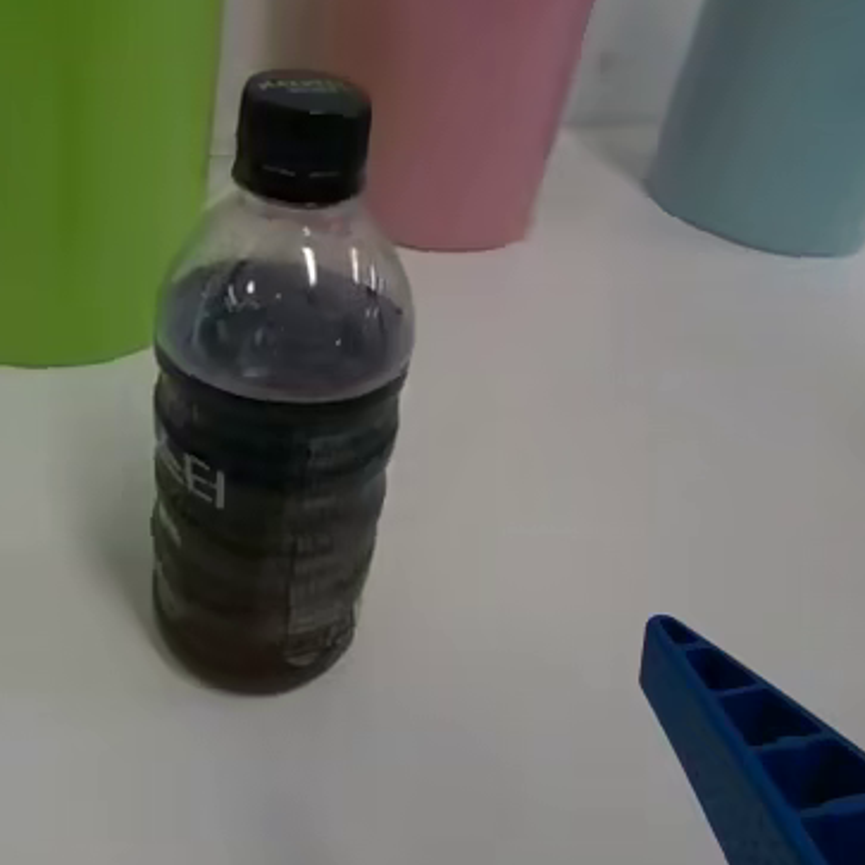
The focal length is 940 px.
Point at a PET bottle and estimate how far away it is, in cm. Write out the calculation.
Position in the image: (282, 408)
Endpoints: (154, 362), (399, 405)
Size in pixels = √((399 - 154)² + (405 - 362)²) = 249 px
Physical size ≈ 6.4 cm
Distance = focal length × physical size / size in pixels = 940 × 6.4 / 249 = 24.2 cm
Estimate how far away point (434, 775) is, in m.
0.270
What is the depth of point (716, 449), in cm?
41.1
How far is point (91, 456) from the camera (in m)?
0.375
